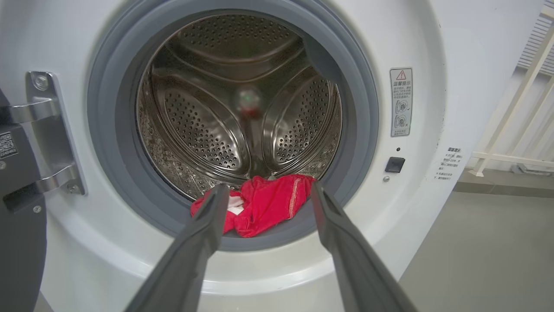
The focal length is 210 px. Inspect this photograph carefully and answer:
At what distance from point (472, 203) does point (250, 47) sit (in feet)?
4.331

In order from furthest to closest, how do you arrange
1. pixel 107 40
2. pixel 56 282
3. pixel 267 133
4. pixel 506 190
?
pixel 506 190
pixel 267 133
pixel 56 282
pixel 107 40

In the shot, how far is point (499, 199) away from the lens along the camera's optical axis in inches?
43.79

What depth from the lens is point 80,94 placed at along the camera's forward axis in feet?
0.645

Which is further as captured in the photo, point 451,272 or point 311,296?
point 451,272

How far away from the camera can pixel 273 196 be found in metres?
0.339

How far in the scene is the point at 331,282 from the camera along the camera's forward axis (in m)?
0.333

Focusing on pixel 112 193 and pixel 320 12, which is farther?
pixel 112 193

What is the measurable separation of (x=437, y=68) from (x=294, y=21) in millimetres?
155

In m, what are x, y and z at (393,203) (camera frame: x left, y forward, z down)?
(-0.165, 0.297, 0.074)

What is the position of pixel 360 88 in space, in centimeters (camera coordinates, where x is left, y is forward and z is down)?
(-8.9, 22.4, -6.6)

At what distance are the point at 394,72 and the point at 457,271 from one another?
0.812m

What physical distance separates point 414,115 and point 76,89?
0.357 m

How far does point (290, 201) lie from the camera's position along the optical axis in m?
0.330

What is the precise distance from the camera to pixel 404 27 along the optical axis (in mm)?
203

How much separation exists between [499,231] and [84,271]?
54.33 inches

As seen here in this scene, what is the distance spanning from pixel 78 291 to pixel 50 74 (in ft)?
0.981

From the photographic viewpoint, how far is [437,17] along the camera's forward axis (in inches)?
7.45

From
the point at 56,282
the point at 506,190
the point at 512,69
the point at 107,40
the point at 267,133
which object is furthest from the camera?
the point at 506,190

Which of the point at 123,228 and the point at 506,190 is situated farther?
the point at 506,190

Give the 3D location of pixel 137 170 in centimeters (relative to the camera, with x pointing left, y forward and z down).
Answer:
(17.1, 26.1, 2.5)

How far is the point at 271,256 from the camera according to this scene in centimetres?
32.1

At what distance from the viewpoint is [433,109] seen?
0.778ft
